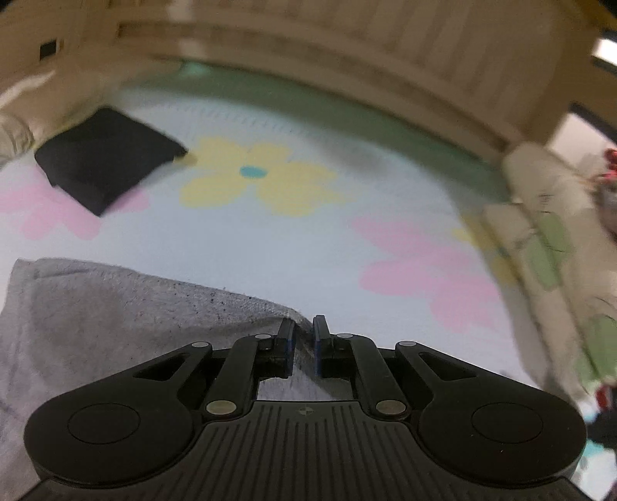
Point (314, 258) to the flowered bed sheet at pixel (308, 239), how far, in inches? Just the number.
1.3
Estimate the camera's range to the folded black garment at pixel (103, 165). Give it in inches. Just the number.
12.9
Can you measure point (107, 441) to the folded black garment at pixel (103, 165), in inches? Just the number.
16.4
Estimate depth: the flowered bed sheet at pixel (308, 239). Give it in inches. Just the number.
15.3
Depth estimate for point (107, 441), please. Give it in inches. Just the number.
1.7
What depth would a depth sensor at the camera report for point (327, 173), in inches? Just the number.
20.9
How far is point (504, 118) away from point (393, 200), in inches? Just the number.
35.3
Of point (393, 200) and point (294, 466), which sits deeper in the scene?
point (393, 200)
